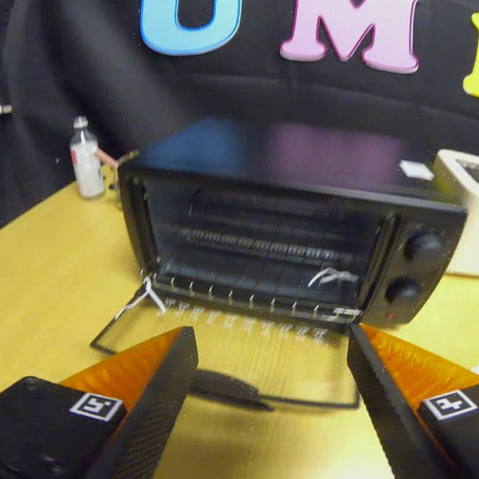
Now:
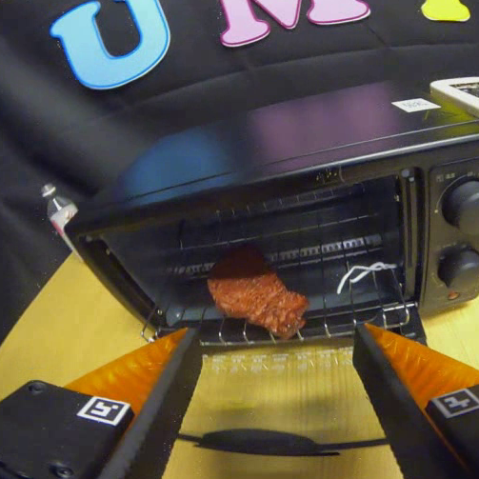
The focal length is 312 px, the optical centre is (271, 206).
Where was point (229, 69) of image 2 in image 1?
[274, 75]
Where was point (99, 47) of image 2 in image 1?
[173, 13]
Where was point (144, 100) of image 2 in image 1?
[190, 74]
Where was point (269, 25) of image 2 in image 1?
[326, 49]
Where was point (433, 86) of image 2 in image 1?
[440, 154]
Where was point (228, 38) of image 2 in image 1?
[286, 48]
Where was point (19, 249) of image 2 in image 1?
[16, 164]
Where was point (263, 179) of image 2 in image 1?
[304, 191]
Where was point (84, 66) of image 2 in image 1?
[151, 25]
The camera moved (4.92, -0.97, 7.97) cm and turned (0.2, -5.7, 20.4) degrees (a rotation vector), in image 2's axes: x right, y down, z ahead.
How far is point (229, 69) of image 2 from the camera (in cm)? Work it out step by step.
Same point in image 1: (274, 75)
Lens distortion: too large to triangulate
Estimated depth ≈ 64.8 cm
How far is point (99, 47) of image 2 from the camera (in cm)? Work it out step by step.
Same point in image 1: (173, 13)
Lens distortion: too large to triangulate
Estimated depth ≈ 58.9 cm
